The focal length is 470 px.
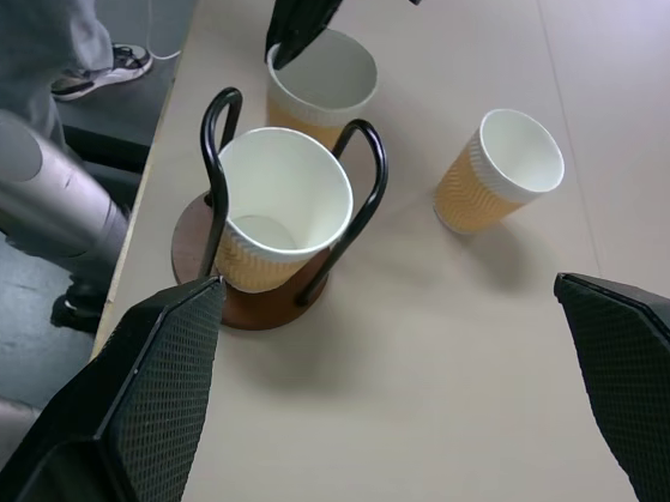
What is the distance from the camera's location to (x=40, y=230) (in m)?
0.42

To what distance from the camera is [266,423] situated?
0.929ft

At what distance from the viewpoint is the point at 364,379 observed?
314mm

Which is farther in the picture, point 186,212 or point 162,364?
point 186,212

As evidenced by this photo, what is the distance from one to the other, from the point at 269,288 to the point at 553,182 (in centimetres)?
21.1

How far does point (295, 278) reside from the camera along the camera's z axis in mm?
319

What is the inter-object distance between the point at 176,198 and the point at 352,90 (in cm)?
14.2

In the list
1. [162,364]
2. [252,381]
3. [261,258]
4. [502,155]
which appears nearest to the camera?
[162,364]

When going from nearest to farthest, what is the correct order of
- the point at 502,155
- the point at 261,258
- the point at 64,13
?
1. the point at 261,258
2. the point at 502,155
3. the point at 64,13

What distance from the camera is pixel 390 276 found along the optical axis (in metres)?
0.35

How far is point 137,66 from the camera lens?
1.10 meters

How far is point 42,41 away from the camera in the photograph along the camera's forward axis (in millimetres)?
716

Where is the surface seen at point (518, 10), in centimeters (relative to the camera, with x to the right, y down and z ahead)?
(21.9, -28.8, 55.3)

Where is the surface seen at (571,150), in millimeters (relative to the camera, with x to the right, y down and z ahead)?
(242, -103, 478)

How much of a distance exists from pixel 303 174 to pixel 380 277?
0.11 m

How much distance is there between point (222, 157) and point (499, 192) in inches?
7.66

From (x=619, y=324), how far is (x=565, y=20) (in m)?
0.63

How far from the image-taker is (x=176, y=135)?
33.7 cm

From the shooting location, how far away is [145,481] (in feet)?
0.21

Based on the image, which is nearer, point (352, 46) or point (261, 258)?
point (261, 258)

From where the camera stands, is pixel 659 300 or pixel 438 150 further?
pixel 438 150

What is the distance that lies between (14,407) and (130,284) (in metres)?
0.18

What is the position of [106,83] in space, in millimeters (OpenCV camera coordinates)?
(-514, -377, 1055)
